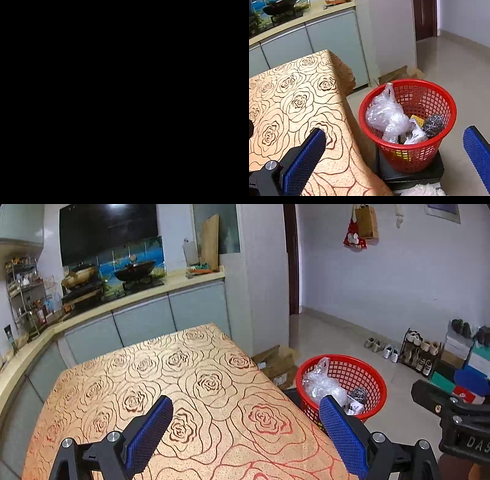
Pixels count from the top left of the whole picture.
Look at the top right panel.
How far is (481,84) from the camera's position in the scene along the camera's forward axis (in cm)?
128.3

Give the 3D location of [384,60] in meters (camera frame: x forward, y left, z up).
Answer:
(1.162, -0.100, 0.260)

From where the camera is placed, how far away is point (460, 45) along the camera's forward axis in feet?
6.32

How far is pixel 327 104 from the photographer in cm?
40.1

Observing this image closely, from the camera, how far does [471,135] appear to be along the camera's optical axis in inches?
3.56

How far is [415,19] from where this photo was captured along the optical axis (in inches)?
80.34

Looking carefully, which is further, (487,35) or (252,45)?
(487,35)

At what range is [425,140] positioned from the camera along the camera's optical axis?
318 millimetres

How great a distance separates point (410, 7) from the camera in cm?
100.4

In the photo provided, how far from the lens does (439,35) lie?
2258 millimetres

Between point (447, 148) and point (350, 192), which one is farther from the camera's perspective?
point (447, 148)

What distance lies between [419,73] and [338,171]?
1058 mm

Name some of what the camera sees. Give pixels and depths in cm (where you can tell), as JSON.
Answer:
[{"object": "red basket", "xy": [424, 91], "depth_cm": 41.4}, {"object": "yellow sponge", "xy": [417, 119]}, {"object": "crumpled clear plastic bag", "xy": [386, 115]}, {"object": "steel scourer", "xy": [434, 122], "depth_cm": 36.1}, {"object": "dark stool", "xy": [414, 176], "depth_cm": 41.0}]

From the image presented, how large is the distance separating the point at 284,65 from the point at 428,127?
0.61 meters

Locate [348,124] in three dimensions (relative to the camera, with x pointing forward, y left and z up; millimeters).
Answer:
(344, 43, -54)

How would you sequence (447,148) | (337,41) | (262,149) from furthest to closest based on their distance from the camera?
(337,41)
(447,148)
(262,149)

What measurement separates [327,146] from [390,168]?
0.685ft

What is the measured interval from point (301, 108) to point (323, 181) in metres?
0.21
